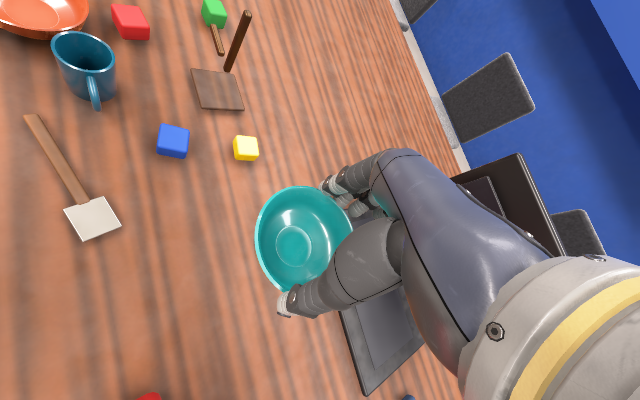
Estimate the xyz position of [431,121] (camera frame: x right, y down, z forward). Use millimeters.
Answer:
(527, -371, 1178)

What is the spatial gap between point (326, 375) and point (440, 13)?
159.10 inches

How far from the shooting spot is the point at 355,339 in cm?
57.1

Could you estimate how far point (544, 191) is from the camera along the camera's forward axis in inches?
104.44

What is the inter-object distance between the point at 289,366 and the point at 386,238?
0.510 metres

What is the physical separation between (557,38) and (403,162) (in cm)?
353.7

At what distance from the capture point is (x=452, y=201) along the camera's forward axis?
8.9 centimetres

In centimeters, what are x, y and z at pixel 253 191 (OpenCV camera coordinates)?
(-14.9, -1.9, 55.8)

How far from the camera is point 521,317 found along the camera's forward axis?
0.054 m

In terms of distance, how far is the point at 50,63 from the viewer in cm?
41.9

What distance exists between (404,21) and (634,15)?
1.610 metres

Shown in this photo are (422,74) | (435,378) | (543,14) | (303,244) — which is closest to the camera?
(303,244)

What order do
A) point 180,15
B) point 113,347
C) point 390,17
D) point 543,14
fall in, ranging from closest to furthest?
point 113,347, point 180,15, point 390,17, point 543,14

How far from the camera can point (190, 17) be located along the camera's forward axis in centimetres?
60.0

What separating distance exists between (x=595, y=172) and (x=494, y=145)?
2.893 feet

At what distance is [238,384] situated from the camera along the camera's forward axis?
17.07 inches

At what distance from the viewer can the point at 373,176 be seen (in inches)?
5.10

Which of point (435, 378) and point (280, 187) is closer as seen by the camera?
point (280, 187)

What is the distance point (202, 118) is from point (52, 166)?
25.5 cm

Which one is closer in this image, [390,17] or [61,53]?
[61,53]

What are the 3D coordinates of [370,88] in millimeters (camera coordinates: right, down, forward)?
(195, -430, 961)

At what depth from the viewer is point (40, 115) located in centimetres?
39.2

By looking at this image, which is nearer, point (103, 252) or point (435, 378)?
point (103, 252)
